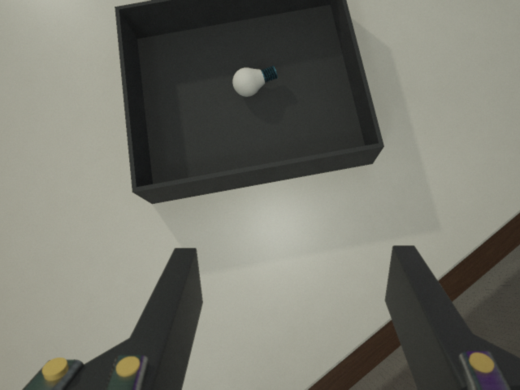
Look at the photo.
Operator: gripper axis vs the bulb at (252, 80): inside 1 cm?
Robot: no
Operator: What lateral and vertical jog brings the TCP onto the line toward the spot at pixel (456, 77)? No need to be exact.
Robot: right: 18 cm and up: 1 cm
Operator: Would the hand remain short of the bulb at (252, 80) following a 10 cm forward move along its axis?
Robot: yes
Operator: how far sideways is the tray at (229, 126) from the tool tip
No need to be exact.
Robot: left: 5 cm
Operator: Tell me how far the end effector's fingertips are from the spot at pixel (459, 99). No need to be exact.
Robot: 34 cm
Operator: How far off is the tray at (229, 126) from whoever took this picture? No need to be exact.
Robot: 39 cm
